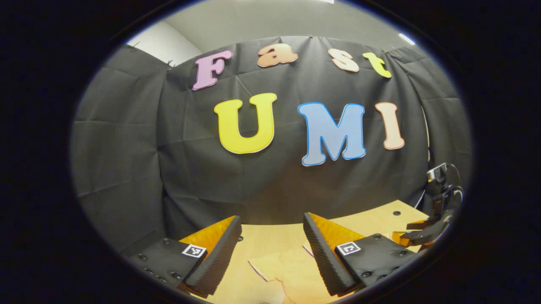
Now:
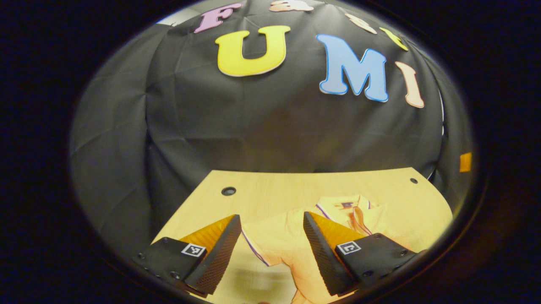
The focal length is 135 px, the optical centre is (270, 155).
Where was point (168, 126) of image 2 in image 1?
[183, 186]
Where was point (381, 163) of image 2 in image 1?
[365, 207]
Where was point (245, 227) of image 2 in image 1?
[250, 260]
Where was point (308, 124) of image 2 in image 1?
[295, 189]
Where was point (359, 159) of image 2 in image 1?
[343, 208]
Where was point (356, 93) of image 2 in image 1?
[334, 158]
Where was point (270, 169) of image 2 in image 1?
[269, 223]
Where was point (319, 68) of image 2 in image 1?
[301, 143]
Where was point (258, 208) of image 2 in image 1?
[259, 252]
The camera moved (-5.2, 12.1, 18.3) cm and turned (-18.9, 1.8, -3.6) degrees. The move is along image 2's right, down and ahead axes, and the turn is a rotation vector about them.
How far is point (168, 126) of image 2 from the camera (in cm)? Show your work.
Match in image 1: (183, 186)
Lens distortion: too large to triangulate
Estimated depth: about 54.2 cm
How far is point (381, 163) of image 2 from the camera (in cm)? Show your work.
Match in image 1: (365, 207)
Lens distortion: too large to triangulate
Estimated depth: about 53.8 cm
